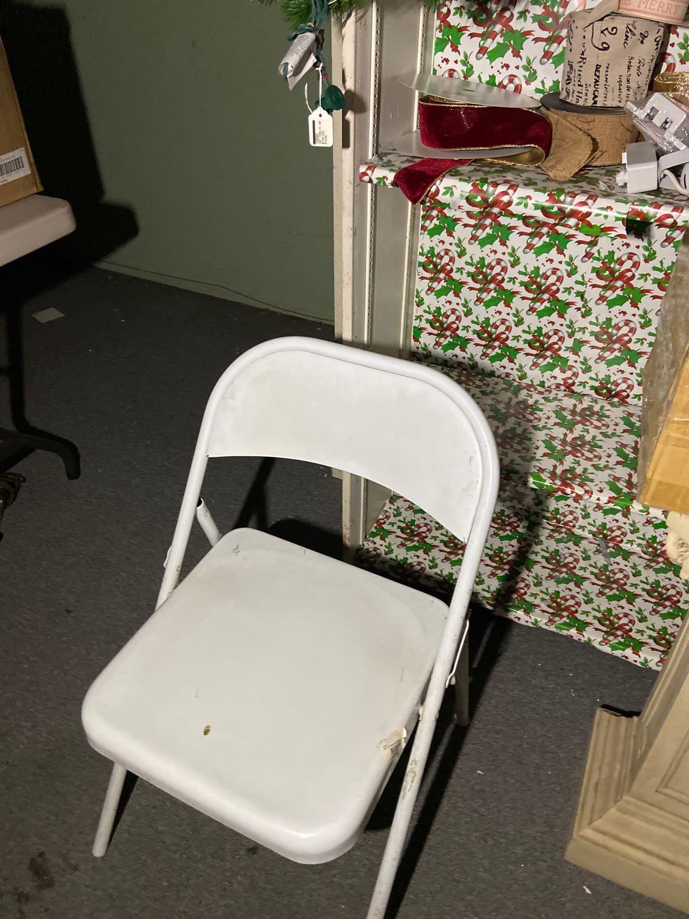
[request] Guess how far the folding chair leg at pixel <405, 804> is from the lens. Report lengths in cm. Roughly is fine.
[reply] 119
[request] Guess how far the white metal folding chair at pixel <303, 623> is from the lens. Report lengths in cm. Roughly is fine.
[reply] 130
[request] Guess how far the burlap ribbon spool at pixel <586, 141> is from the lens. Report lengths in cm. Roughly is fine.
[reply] 130
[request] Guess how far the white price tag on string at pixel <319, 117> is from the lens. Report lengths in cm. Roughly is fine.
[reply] 128
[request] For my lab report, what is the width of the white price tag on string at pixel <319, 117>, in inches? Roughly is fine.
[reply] 1
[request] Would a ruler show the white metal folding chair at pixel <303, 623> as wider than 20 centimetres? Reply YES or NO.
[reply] YES
